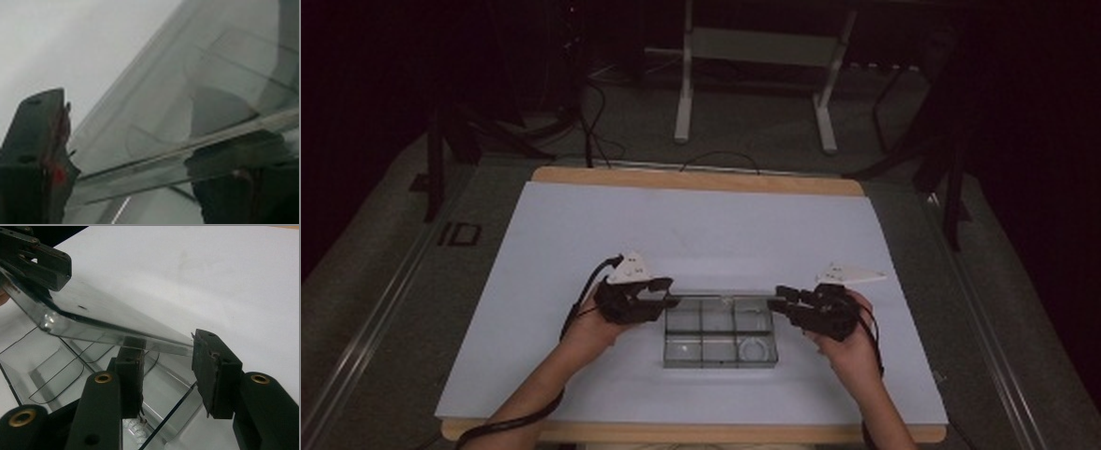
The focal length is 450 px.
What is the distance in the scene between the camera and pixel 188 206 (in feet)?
0.619

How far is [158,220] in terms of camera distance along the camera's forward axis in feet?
0.598

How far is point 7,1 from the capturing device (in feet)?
0.856

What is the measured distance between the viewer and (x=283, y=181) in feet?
0.246

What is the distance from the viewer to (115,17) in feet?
0.867

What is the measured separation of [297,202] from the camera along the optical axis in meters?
0.077

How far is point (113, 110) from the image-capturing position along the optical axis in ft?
0.700

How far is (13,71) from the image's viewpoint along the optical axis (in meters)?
0.225
